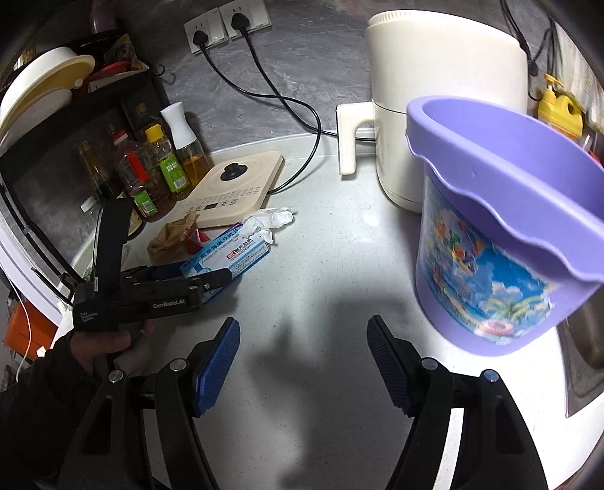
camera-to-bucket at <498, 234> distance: 72 mm.
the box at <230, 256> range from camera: 264 mm.
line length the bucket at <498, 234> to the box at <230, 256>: 255 mm.
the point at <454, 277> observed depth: 121 mm.
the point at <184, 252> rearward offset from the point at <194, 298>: 158 mm.
